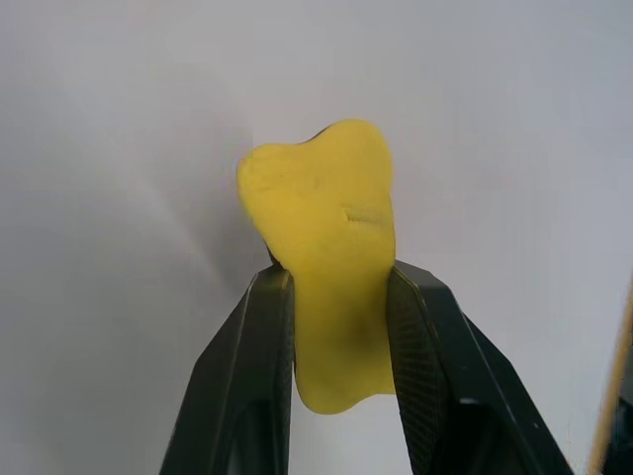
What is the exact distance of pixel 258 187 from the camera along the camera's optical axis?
8.6 centimetres

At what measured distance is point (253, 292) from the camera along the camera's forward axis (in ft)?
0.24

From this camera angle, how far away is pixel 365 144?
0.09 metres

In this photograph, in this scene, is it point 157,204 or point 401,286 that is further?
point 157,204

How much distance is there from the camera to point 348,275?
0.09 metres

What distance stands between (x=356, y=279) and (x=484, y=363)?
34 mm

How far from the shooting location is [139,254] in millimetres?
129

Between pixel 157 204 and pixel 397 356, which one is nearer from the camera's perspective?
pixel 397 356

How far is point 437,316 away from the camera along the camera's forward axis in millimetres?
67

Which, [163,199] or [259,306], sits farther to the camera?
[163,199]

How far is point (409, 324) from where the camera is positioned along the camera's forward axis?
0.07 m

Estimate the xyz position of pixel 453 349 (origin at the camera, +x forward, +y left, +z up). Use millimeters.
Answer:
(62, -23, -18)

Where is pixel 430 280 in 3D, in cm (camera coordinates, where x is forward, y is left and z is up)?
(7.9, -2.4, -0.9)

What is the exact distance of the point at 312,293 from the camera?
8.7 cm

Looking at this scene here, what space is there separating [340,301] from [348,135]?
3.9cm

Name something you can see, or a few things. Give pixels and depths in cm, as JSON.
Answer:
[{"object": "yellow sponge", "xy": [330, 247], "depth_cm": 8.7}]
